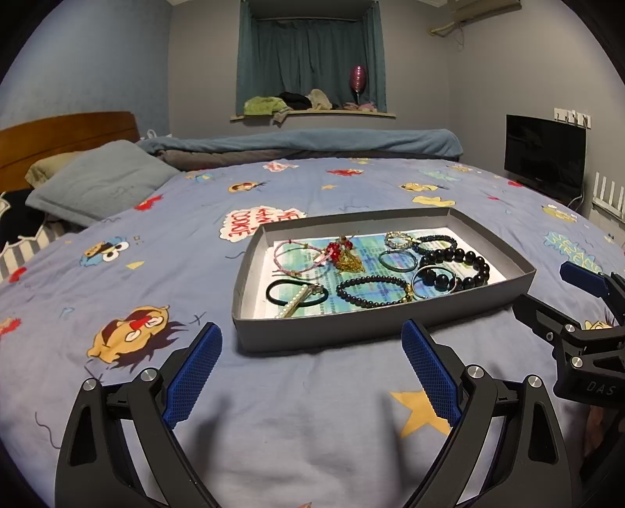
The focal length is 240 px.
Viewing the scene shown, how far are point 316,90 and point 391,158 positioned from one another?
1.80 metres

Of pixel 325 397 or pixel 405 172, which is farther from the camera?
pixel 405 172

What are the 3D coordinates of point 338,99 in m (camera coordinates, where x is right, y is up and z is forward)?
(0.309, 1.890, 2.417)

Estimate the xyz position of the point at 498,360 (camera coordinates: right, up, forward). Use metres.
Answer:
(0.143, -0.078, 0.131)

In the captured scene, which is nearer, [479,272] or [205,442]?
[205,442]

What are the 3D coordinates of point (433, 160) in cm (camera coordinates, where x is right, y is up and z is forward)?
(63.5, 51.6, 108.2)

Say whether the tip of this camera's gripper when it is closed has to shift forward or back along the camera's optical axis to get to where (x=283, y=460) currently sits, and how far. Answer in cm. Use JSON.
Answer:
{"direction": "back", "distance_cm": 3.5}

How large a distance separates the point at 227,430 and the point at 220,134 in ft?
7.94

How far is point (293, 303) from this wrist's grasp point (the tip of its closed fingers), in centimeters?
8.1

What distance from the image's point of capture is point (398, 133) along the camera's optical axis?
1114 millimetres

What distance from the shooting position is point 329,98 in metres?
2.38

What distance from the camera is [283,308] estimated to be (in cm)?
21.2

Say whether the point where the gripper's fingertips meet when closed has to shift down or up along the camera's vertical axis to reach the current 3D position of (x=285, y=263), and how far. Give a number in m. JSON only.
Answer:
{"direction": "up", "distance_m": 0.028}

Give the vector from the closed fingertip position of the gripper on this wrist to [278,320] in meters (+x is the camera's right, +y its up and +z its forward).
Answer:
(-0.023, -0.007, 0.026)

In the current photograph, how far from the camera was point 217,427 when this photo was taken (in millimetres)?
108

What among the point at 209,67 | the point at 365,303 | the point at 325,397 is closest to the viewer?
the point at 325,397

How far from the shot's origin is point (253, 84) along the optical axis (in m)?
1.91

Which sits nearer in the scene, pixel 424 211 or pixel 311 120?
pixel 424 211

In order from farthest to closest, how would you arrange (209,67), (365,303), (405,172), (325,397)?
(209,67) → (405,172) → (365,303) → (325,397)

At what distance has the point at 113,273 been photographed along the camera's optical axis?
26.9 centimetres

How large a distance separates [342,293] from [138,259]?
30.9cm

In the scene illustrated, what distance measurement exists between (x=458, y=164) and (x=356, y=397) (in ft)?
4.05

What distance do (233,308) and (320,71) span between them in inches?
119.15

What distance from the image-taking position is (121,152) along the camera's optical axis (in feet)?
2.41

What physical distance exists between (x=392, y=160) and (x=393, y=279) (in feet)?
3.21

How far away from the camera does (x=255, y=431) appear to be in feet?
0.36

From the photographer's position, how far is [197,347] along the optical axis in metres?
0.09
